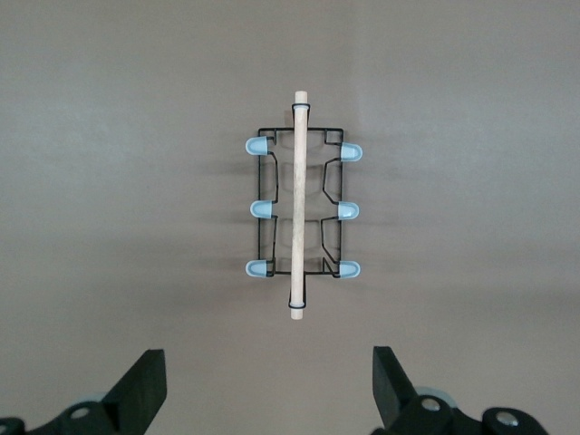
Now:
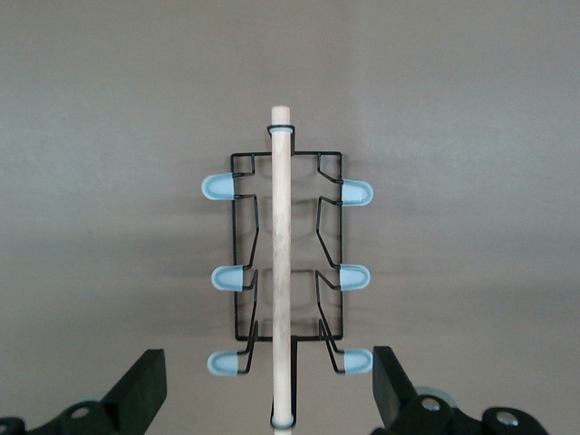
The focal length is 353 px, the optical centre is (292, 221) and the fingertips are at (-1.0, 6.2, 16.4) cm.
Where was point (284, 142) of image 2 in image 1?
[303, 116]
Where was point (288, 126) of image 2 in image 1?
[306, 104]
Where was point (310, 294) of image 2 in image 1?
[316, 239]
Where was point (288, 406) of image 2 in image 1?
[301, 295]
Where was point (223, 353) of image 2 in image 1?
[256, 262]
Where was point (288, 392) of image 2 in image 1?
[301, 284]
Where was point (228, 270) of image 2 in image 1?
[261, 203]
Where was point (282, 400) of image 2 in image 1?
[297, 288]
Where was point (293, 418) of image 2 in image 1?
[304, 304]
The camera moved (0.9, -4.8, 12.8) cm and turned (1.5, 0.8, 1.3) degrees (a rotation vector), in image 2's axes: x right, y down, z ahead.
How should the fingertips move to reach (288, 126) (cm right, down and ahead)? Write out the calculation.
Match in image 1: (306, 104)
Lens distortion: small, but the shift is too small to rely on once the turn is undone
Depth ≈ 24.4 cm
Right of the camera = (x - centre x) × depth / focal length = (288 - 292) × 24.4 / 353 = -0.3 cm
Down from the camera = (y - centre y) × depth / focal length = (126 - 221) × 24.4 / 353 = -6.6 cm
From the fingertips = (right, down, depth) - fingertips = (-0.3, -6.6, 24.4) - (-1.0, 6.2, 16.4) = (0.7, -12.8, 8.0) cm
Would closing now pinch that exact spot? no
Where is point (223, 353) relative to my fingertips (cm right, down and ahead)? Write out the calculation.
Match in image 1: (256, 262)
Lens distortion: small
Without the rotation = (256, 262) rotated by (-1.5, -0.8, -1.3) degrees = (252, 272)
Parallax in y = 272 - 353 = -81 px
Pixels from centre = 272 - 221 = 51 px
Depth = (focal length × move down - pixels from centre × move ahead) / parallax = (353 × (-4.8) - 51 × 12.8) / (-81) = (-1694.4 - 652.8) / (-81) = -2347.2 / (-81) = 29.0 cm
Right of the camera = (x - centre x) × depth / focal length = (223 - 292) × 29.0 / 353 = -5.7 cm
Down from the camera = (y - centre y) × depth / focal length = (353 - 221) × 29.0 / 353 = 10.8 cm
From the fingertips = (right, down, depth) - fingertips = (-5.7, 10.8, 29.0) - (-1.0, 6.2, 16.4) = (-4.7, 4.6, 12.6) cm
Would closing now pinch that exact spot? no
